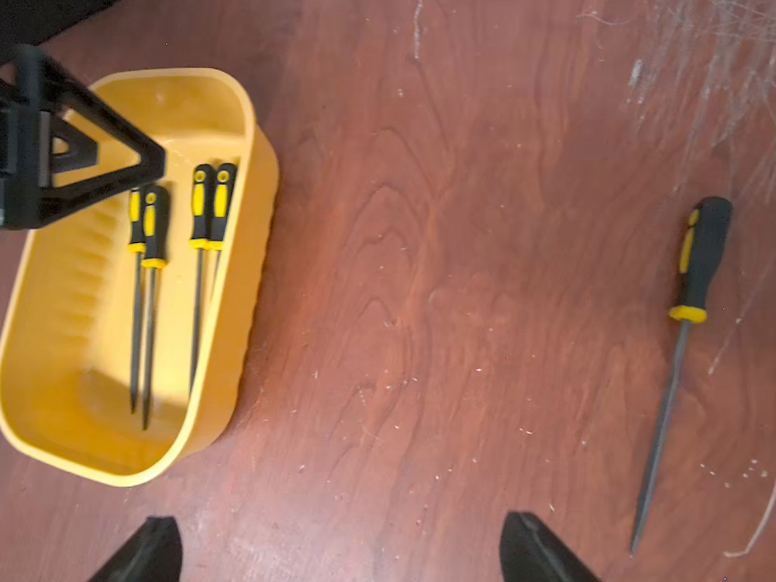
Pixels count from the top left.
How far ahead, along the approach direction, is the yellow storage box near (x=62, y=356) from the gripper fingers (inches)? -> Along the tool axis, the yellow storage box near (x=62, y=356) sits beyond the tool tip by 8.3 in.
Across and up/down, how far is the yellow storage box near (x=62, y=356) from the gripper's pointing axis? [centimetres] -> To line the gripper up with the yellow storage box near (x=62, y=356) in its own frame, it should move 21.3 cm to the left and 9.8 cm down.
